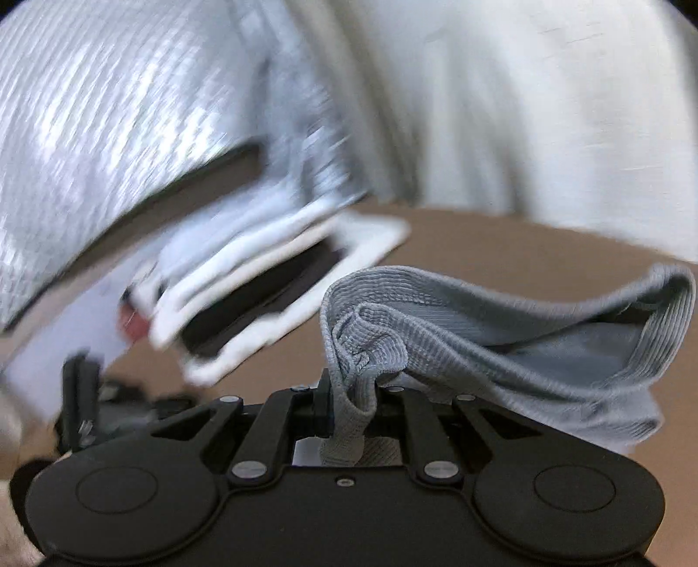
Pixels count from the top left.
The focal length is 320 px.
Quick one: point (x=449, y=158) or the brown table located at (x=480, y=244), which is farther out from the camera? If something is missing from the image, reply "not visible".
point (x=449, y=158)
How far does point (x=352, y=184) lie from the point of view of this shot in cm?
128.5cm
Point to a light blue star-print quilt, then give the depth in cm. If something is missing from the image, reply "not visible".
not visible
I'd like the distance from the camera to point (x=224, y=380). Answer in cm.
51.6cm
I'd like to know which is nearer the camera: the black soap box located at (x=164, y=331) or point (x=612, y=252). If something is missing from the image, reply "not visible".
not visible
